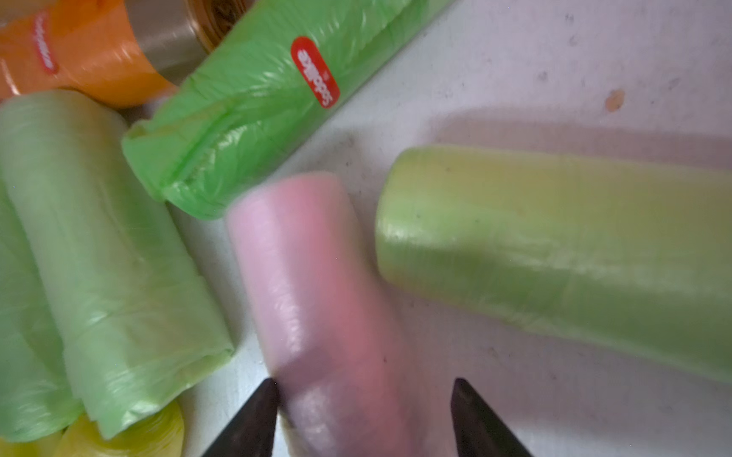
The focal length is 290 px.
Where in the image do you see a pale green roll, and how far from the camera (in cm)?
(586, 251), 7.8 cm

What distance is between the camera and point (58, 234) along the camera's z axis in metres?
0.12

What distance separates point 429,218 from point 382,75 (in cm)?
7.7

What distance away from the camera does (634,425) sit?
0.11 metres

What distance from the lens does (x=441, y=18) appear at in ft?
0.41

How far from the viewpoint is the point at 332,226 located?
4.14 inches

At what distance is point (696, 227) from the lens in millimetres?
71

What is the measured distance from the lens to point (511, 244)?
0.271ft

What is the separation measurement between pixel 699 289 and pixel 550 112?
73 mm

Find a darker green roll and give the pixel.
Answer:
(269, 93)

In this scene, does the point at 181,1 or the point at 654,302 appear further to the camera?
the point at 181,1

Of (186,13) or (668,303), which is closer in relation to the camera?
(668,303)

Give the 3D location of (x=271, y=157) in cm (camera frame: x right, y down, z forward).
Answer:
(-4.0, -2.8, 11.9)

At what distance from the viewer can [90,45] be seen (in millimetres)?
123

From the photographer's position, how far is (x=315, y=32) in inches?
3.88

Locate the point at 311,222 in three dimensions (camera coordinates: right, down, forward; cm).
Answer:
(-2.0, -0.2, 10.2)

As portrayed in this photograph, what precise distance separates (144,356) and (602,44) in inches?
8.20

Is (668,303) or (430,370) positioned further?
(430,370)

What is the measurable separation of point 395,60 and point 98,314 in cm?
15.6

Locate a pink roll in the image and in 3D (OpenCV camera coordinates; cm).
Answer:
(322, 287), at (-1.5, 1.9, 9.8)
